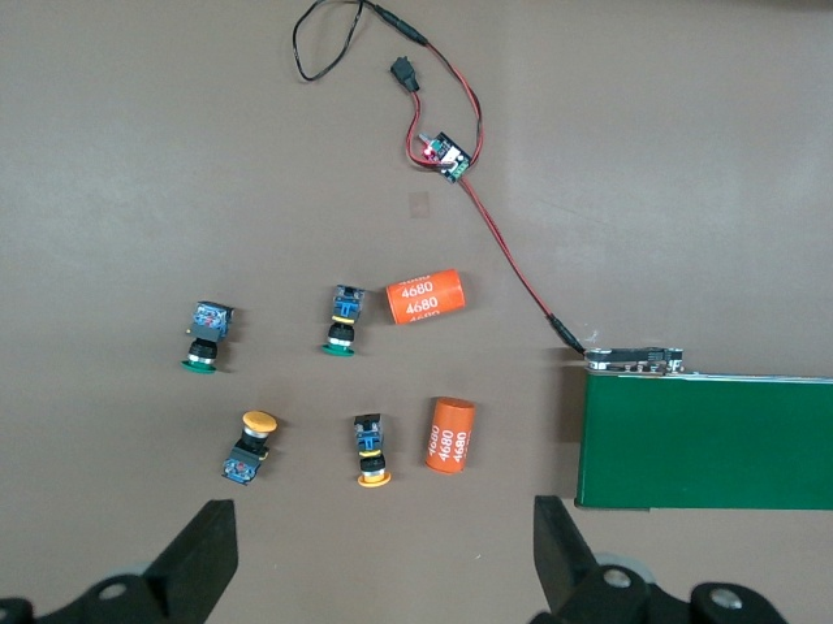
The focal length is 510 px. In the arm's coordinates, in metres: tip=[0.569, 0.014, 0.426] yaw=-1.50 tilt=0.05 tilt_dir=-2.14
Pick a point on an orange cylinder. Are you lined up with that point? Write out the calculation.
Orange cylinder: pixel (452, 423)
Going straight down, the gripper lands at: (398, 328)
Error right in the image ≈ 0.058 m
Error up in the image ≈ -0.103 m
Image right, in the arm's axes = (cos(yaw), sin(yaw)) = (cos(-1.50), sin(-1.50)) = (0.071, -0.997)
Image up, in the arm's axes = (-sin(yaw), cos(yaw)) = (0.997, 0.071)
Move = error right × image right + error up × image up = 0.058 × (0.071, -0.997) + (-0.103) × (0.997, 0.071) = (-0.099, -0.065) m
Target = tip + move = (0.569, 0.014) + (-0.099, -0.065) = (0.470, -0.051) m
Distance to move = √((-0.099)² + (-0.065)²) = 0.118 m
Lined up (within 0.02 m)? 0.118 ≥ 0.02, so no
